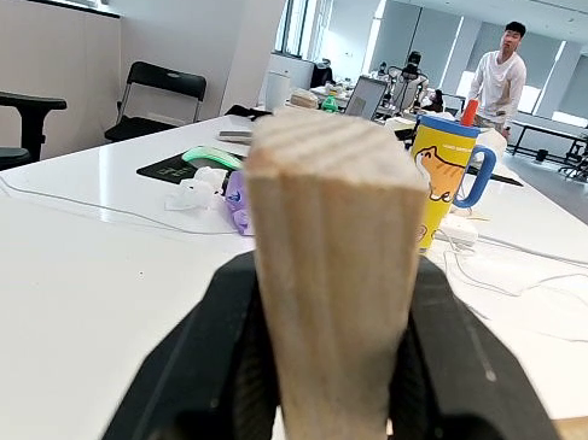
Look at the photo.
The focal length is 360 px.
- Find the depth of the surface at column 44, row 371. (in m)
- Its depth is about 0.271 m.
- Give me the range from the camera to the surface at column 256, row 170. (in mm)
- Its depth is about 55 mm.
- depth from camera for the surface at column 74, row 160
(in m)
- Approximately 0.656 m.
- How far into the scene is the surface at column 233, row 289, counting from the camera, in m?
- The depth is 0.067 m.
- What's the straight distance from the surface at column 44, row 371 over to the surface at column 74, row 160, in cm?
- Approximately 47.6 cm.
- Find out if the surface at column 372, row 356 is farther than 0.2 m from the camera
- no
